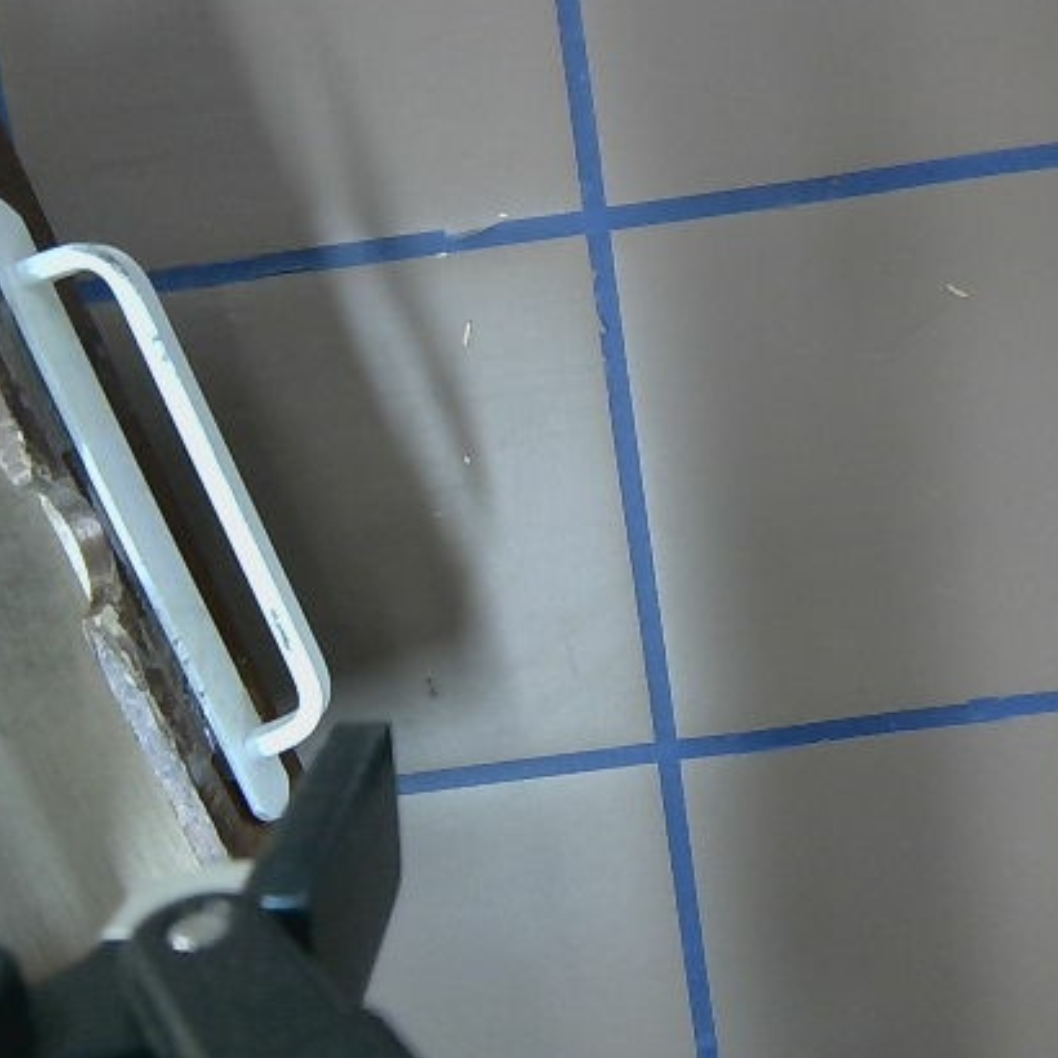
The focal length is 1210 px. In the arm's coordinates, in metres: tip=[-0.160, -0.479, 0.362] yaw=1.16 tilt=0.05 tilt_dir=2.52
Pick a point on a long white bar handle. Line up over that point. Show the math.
Long white bar handle: at (27, 272)
Where the gripper would land: (686, 417)
Gap right in the image ~ -0.191 m
Gap up in the image ~ 0.066 m
Image right, in the arm's axes = (cos(yaw), sin(yaw)) = (cos(1.16), sin(1.16)) = (0.399, 0.917)
Image up, in the arm's axes = (-sin(yaw), cos(yaw)) = (-0.917, 0.399)
Move = gap right * image right + gap up * image up = -0.191 * (0.399, 0.917) + 0.066 * (-0.917, 0.399) = (-0.137, -0.149) m
Goal = tip + move = (-0.160, -0.479) + (-0.137, -0.149) = (-0.297, -0.628) m
Length of the move = sqrt((-0.137)**2 + (-0.149)**2) = 0.202 m
Lined up to begin with (within 0.02 m)? 0.202 >= 0.02, so no
